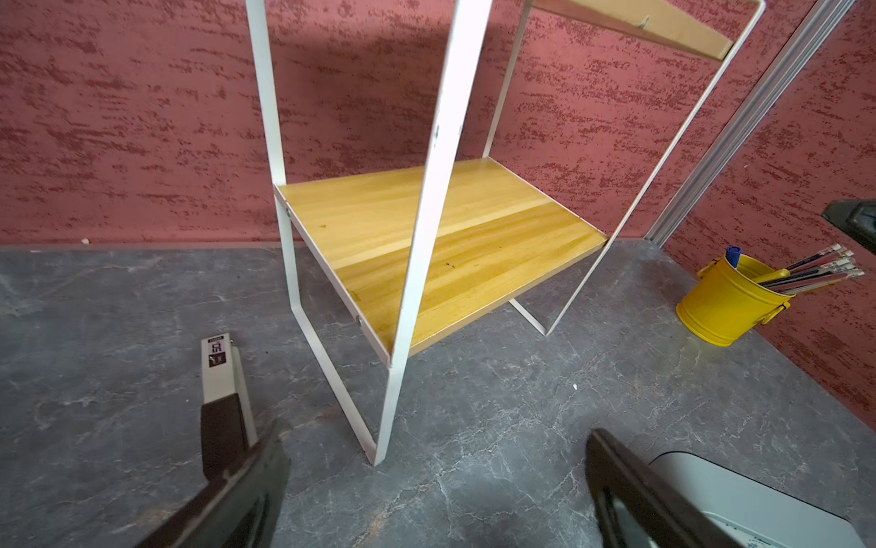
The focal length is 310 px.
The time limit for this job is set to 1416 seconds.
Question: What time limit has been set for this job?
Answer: 1416 seconds

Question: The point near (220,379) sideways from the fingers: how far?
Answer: Left by 18.3 centimeters

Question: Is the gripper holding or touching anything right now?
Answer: No, the gripper's fingers are open with nothing between them.

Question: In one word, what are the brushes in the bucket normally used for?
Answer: Painting

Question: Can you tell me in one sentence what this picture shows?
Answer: A white metal rack with wooden shelves stands on a dark grey surface against a textured red wall, with a yellow bucket of brushes and pens to the right and dark gripper fingers at the bottom.

